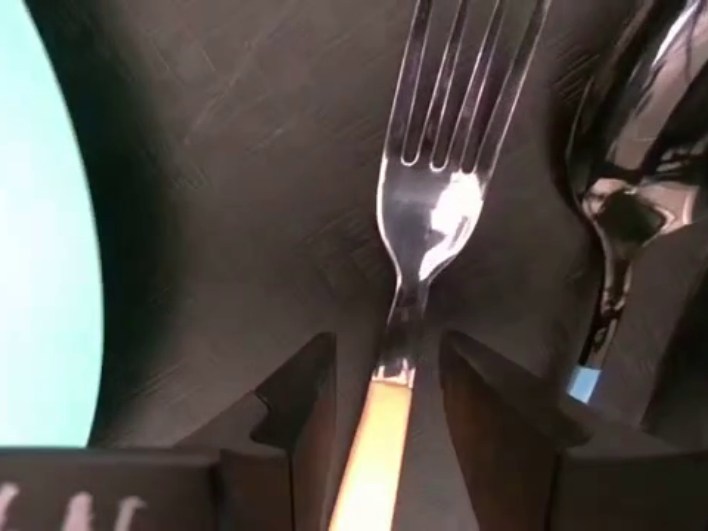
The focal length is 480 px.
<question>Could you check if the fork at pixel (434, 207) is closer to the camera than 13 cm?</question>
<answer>Yes.</answer>
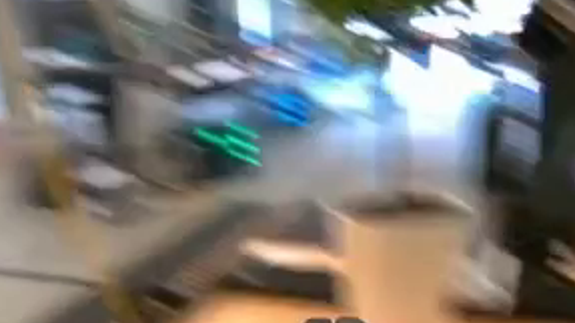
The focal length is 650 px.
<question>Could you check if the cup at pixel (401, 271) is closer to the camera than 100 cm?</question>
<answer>Yes.</answer>
